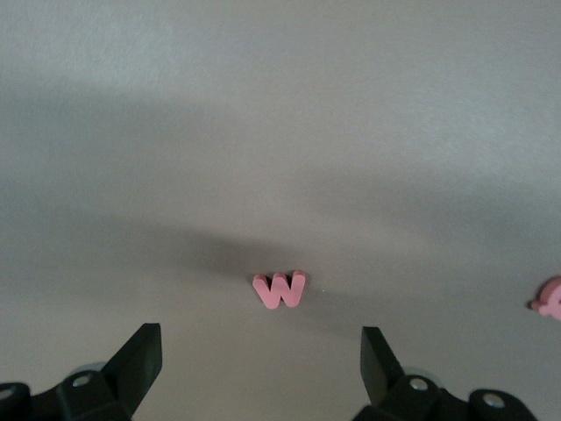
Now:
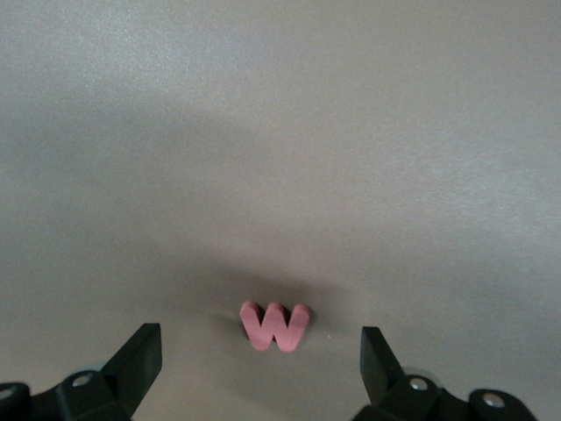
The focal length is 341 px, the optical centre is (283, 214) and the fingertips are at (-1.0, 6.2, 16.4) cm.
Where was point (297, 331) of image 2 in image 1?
[299, 291]
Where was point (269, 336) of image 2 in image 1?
[277, 297]
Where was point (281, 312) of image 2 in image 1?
[284, 279]
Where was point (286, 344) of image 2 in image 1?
[292, 301]
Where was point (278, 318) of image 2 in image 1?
[282, 284]
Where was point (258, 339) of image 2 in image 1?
[268, 301]
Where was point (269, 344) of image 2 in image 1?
[278, 303]
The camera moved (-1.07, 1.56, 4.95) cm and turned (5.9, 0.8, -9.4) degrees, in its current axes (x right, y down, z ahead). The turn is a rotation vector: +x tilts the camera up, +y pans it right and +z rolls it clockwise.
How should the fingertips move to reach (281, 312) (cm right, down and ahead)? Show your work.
Match in image 1: (284, 279)
Lens distortion: small
With the camera's turn undone = (284, 279) rotated by (-5.9, -0.8, 9.4) degrees = (265, 315)
Shift in x = 265 - 281 = -16 px
Pixels from centre = 265 - 283 = -18 px
Depth = (focal length × move right - pixels from centre × move ahead) / shift = (341 × (-1.07) - (-18) × 4.95) / (-16) = (-364.87 - (-89.1)) / (-16) = -275.77 / (-16) = 17.2 cm
Right of the camera = (x - centre x) × depth / focal length = (281 - 283) × 17.2 / 341 = -0.1 cm
Down from the camera = (y - centre y) × depth / focal length = (312 - 214) × 17.2 / 341 = 4.9 cm
From the fingertips = (right, down, depth) - fingertips = (-0.1, 4.9, 17.2) - (-1.0, 6.2, 16.4) = (0.9, -1.3, 0.8) cm
Between the fingers? maybe
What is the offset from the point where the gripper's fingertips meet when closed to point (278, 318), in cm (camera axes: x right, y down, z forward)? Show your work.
Match in image 1: (282, 284)
Lens distortion: small
With the camera's turn undone = (282, 284) rotated by (-5.9, -0.8, 9.4) degrees = (263, 320)
Shift in x = 263 - 278 = -15 px
Pixels from centre = 263 - 283 = -20 px
Depth = (focal length × move right - pixels from centre × move ahead) / shift = (341 × (-1.07) - (-20) × 4.95) / (-15) = (-364.87 - (-99)) / (-15) = -265.87 / (-15) = 17.7 cm
Right of the camera = (x - centre x) × depth / focal length = (278 - 283) × 17.7 / 341 = -0.3 cm
Down from the camera = (y - centre y) × depth / focal length = (318 - 214) × 17.7 / 341 = 5.4 cm
From the fingertips = (right, down, depth) - fingertips = (-0.3, 5.4, 17.7) - (-1.0, 6.2, 16.4) = (0.7, -0.8, 1.3) cm
Between the fingers? maybe
